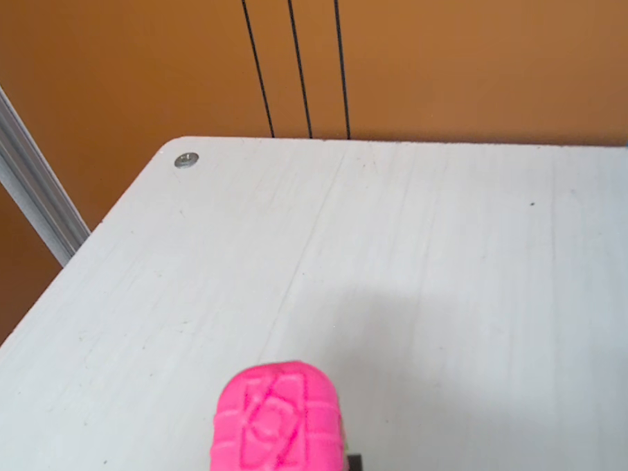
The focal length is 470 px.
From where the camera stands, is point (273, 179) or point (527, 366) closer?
point (527, 366)
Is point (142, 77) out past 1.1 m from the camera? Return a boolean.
false
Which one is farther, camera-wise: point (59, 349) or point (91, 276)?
point (91, 276)
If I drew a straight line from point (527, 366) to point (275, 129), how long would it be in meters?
0.350
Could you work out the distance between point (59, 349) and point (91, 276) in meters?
0.032
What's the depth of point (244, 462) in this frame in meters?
0.075
